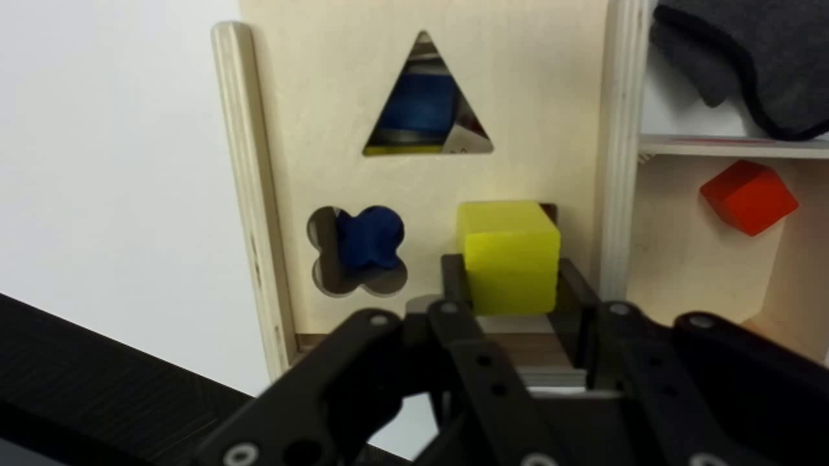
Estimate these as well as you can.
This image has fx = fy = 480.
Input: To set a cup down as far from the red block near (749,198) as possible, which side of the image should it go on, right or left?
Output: left
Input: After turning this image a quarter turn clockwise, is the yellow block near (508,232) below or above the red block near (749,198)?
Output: above
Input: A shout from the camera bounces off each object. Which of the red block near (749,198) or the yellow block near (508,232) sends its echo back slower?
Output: the red block
